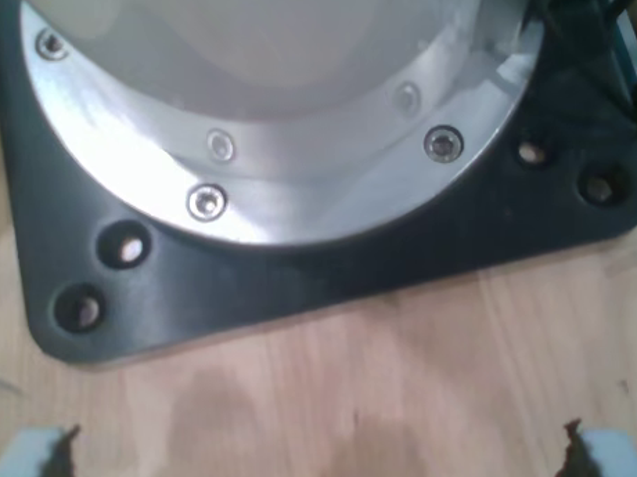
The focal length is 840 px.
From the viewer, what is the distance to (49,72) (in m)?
0.197

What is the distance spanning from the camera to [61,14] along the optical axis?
0.402 ft

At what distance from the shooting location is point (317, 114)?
16.5 centimetres

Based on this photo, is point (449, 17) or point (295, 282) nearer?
point (449, 17)

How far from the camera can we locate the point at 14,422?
0.197m

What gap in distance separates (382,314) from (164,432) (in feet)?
0.184

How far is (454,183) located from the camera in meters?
0.186

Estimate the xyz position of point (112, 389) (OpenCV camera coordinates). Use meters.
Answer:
(-0.047, 0.034, 0.196)

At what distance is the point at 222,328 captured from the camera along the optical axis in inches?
7.59

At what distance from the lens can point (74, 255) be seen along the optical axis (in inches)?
7.81

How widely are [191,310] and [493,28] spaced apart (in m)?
0.092

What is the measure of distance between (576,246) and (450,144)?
0.122 feet

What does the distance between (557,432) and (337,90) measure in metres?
0.092

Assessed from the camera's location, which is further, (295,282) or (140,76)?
(295,282)

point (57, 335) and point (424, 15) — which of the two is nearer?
point (424, 15)

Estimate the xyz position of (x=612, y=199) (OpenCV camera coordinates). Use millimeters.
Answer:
(68, -9, 194)

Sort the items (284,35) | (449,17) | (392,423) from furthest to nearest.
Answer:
(392,423) → (449,17) → (284,35)

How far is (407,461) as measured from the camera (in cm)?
18.8

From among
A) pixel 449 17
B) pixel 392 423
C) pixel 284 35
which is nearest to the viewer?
pixel 284 35

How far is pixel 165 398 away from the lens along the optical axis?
195mm

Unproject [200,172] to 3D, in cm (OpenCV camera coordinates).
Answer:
(-2.6, -1.5, 18.8)

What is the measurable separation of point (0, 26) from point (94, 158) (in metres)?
0.051

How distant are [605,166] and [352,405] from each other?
8.0cm
